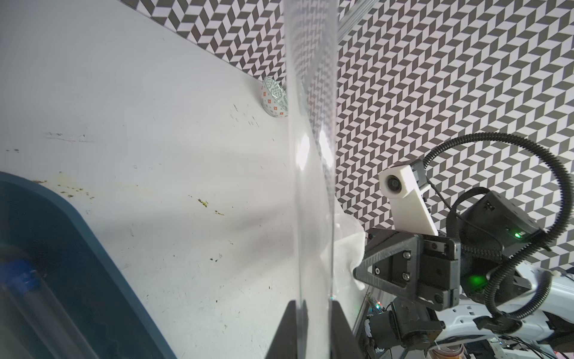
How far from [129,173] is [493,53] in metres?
0.846

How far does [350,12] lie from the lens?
68.3 centimetres

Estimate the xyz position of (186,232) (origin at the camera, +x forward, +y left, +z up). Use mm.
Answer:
(257, 146, -52)

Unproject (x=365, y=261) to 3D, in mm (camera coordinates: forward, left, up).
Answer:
(191, -62, -64)

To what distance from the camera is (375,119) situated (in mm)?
685

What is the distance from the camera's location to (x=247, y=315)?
266 millimetres

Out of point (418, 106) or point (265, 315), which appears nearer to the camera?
point (265, 315)

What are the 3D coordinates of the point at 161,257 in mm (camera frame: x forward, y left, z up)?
(222, 155, -71)

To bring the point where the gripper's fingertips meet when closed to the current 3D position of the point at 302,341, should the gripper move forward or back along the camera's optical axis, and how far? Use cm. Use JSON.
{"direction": "back", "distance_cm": 2.7}

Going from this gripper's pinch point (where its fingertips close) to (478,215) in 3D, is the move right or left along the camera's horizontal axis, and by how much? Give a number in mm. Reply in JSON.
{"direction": "right", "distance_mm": 206}

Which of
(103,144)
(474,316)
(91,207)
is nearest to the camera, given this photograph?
(91,207)

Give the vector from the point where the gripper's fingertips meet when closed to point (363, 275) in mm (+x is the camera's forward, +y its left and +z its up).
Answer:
(95, -60, -26)

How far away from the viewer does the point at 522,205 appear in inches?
21.44

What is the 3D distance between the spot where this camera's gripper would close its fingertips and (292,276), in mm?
288

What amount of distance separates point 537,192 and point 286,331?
2.570 ft

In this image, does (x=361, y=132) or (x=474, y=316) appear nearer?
(x=474, y=316)

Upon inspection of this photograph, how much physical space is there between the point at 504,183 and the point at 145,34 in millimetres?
914

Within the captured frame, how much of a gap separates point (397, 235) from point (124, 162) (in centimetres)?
32.8

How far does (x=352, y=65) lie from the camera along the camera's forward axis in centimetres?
70.1

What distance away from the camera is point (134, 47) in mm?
336

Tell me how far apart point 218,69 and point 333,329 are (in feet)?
1.950

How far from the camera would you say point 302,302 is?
7.5 centimetres

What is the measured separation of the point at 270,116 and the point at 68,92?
441mm

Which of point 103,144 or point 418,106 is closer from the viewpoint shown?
point 103,144

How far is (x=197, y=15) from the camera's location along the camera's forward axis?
17.43 inches

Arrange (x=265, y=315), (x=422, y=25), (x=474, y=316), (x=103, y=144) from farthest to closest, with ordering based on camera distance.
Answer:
(x=422, y=25) → (x=474, y=316) → (x=265, y=315) → (x=103, y=144)

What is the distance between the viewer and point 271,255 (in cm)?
35.2
